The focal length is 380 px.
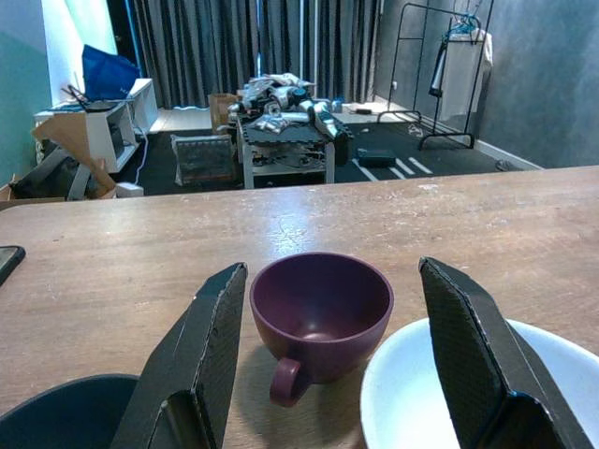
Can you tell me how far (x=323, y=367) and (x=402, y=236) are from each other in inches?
10.30

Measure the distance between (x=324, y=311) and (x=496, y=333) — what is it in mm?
242

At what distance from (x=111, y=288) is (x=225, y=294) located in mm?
332

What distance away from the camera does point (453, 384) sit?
0.083 meters

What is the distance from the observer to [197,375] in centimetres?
6.7

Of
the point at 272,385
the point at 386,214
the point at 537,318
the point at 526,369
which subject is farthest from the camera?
the point at 386,214

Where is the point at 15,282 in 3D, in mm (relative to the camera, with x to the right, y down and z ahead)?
(-290, 59, 384)

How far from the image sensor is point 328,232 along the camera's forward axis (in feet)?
1.561

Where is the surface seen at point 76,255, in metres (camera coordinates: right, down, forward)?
(-0.252, 0.035, 0.424)

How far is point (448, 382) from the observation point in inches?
3.34

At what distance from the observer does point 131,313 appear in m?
0.337

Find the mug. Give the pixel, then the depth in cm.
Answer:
(320,313), 30.9 cm

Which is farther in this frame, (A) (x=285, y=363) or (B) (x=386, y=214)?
(B) (x=386, y=214)

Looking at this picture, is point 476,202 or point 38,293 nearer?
point 38,293

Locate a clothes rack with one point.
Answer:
[459,76]

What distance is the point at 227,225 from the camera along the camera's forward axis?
19.40 inches

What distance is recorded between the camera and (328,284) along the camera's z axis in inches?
12.26

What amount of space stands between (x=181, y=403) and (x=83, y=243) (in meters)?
0.450

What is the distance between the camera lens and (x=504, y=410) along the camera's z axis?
0.217 ft
